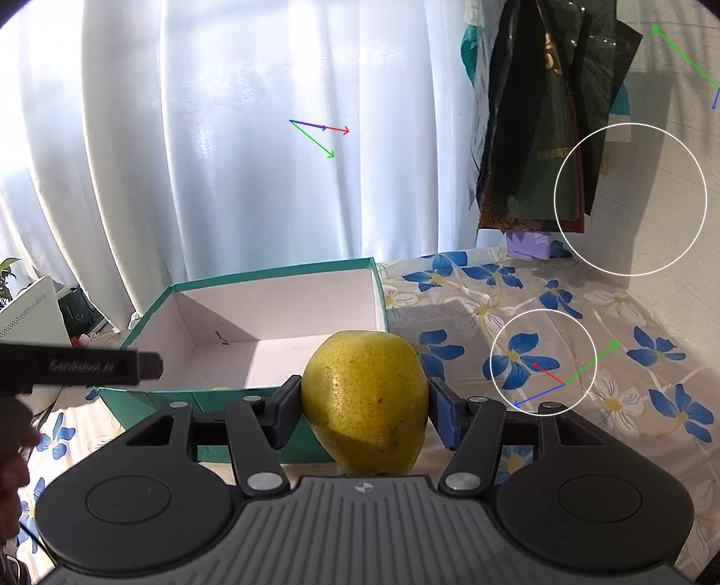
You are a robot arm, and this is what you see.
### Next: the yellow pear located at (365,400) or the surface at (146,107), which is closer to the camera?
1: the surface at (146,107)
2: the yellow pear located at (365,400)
2: the yellow pear located at (365,400)

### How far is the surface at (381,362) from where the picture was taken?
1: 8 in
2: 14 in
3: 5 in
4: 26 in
3: 5 in

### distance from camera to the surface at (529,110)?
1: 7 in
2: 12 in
2: 12 in

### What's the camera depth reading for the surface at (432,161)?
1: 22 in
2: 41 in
1: 22 in

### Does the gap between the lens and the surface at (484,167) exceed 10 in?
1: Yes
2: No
1: Yes

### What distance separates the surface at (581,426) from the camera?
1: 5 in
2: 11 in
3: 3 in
3: 3 in

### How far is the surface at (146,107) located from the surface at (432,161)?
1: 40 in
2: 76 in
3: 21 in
3: 21 in

